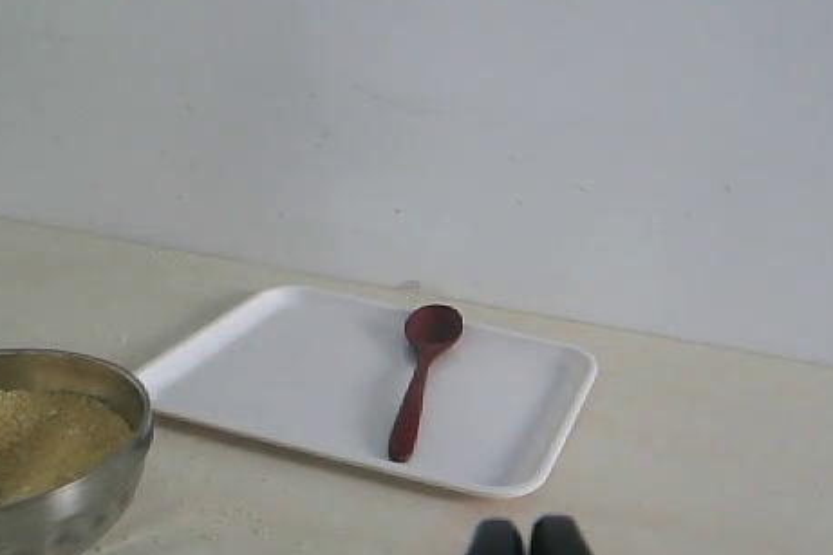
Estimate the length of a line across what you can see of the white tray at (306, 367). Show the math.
True span ≈ 26.3 cm
Edges: (184, 341), (569, 431)
Apparent span = sqrt((569 - 184)^2 + (431 - 341)^2) = 395 px
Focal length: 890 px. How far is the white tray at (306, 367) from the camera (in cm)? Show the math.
Distance = focal length * true span / apparent span = 890 * 26.3 / 395 = 59.3 cm
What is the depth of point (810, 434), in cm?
59.0
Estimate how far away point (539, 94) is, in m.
0.637
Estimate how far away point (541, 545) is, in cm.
10.6
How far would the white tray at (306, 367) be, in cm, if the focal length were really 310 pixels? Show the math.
Distance = focal length * true span / apparent span = 310 * 26.3 / 395 = 20.6 cm
